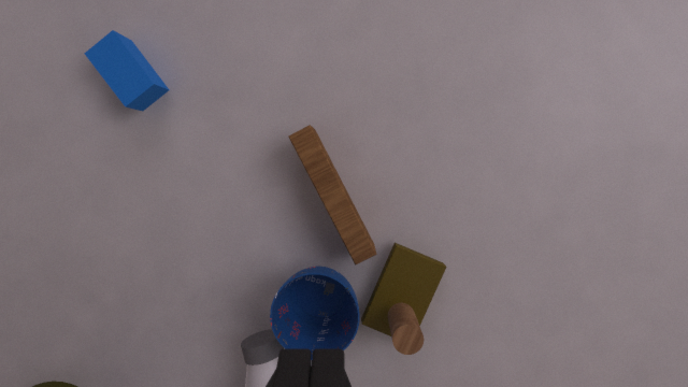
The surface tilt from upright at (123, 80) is 90°.
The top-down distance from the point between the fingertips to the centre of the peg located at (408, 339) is 7.2 cm.
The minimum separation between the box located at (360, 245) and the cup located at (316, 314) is 1.2 cm.
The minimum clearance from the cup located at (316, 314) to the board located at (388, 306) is 1.4 cm.
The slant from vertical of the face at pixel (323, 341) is 9°.
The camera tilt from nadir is 5°.
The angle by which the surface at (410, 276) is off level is 0°.
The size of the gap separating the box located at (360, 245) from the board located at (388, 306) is 1.4 cm.
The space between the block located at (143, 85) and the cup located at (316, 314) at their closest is 16.9 cm.
